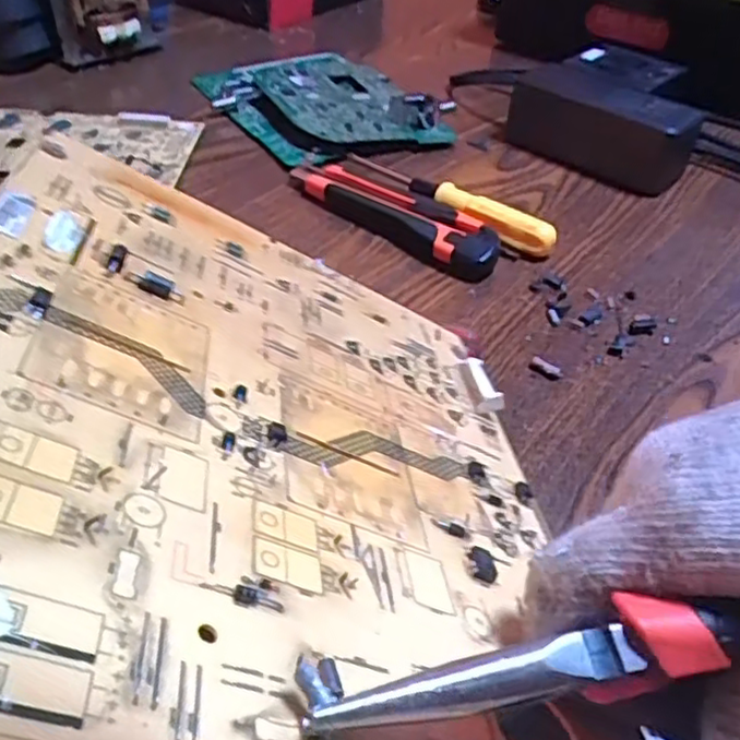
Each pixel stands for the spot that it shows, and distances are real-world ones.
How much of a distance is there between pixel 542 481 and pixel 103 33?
541 mm

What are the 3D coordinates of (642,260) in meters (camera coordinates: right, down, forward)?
(0.167, -0.067, 0.463)

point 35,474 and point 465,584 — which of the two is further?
point 465,584

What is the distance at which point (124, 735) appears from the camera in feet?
0.380

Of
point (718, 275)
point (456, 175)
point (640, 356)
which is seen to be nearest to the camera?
point (640, 356)

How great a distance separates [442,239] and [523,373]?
0.342ft

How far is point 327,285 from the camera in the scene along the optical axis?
0.315 m

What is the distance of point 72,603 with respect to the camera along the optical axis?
12.9 centimetres

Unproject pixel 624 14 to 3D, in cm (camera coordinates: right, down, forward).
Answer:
(21.7, -30.2, 64.4)

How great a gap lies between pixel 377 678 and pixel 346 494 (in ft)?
0.182

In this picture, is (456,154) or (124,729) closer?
(124,729)

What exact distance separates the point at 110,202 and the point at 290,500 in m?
0.138

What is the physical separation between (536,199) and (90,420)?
40.8 cm

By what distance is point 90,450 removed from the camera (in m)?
0.161

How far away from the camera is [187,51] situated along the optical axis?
28.24 inches

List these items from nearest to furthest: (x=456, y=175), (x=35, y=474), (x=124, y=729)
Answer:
(x=124, y=729), (x=35, y=474), (x=456, y=175)

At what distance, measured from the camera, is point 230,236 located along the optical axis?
298 millimetres

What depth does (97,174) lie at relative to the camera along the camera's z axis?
10.86 inches

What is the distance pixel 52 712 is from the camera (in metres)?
0.112

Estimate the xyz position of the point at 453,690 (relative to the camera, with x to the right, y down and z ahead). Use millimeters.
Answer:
(15, 59, 139)

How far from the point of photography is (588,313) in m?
0.415
